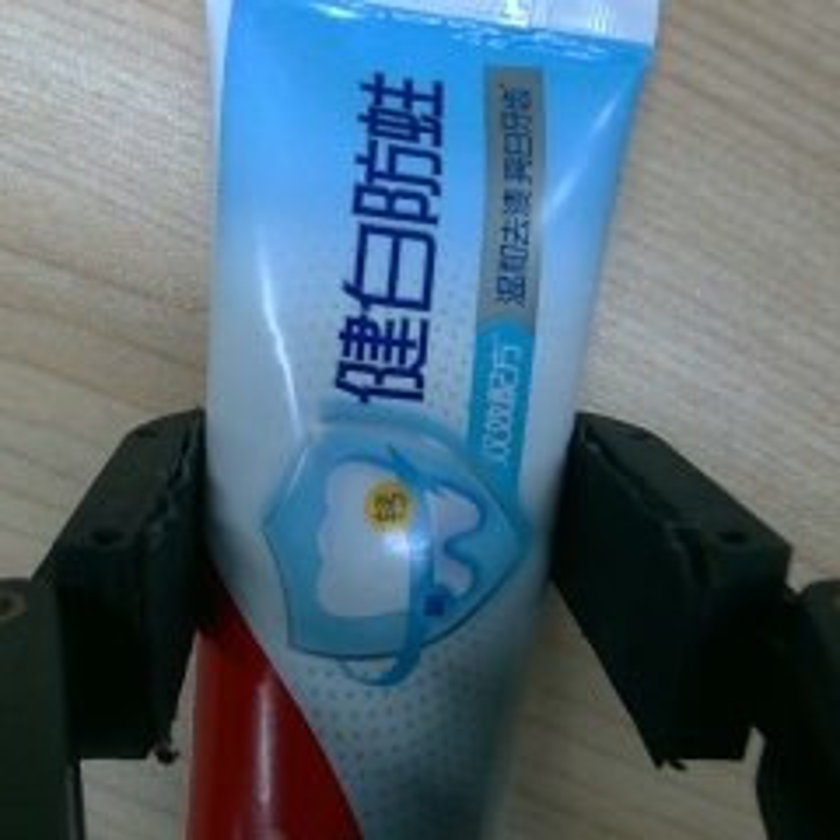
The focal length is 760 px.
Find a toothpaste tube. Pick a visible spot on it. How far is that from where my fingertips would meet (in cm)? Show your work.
Where the fingertips would meet: at (381, 464), depth ≈ 11.2 cm
Toothpaste tube: at (421, 124), depth ≈ 9.0 cm
Ahead = object depth - fingertip depth = 9.0 - 11.2 = -2.2 cm
Right of the fingertips ≈ 0.3 cm
Down from the fingertips ≈ -4.2 cm
Straight-line distance = √(ahead² + right² + down²) = √((-2.2)² + 0.3² + (-4.2)²) = 4.8 cm
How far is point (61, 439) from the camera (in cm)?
11.0
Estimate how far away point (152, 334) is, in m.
0.109
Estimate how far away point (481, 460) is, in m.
0.088
